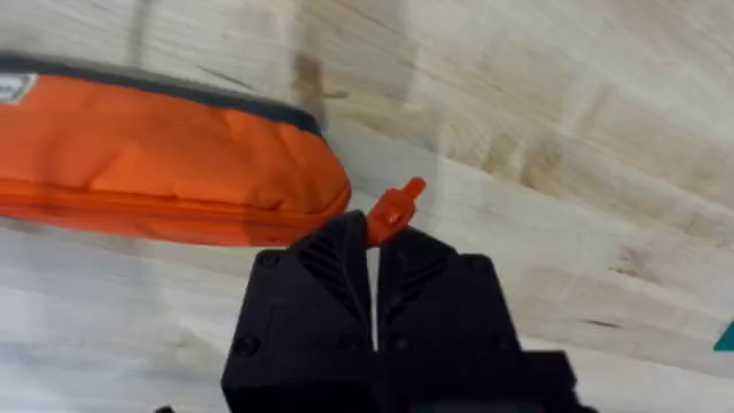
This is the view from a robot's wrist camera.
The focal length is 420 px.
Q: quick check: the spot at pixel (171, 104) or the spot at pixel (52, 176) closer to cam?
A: The spot at pixel (52, 176)
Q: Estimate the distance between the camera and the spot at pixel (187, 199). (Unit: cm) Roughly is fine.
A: ~20cm
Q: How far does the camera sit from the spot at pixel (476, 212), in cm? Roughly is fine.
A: ~32cm
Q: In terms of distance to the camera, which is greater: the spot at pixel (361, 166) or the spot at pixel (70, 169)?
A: The spot at pixel (361, 166)
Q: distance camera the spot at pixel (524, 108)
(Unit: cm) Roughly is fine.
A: ~29cm
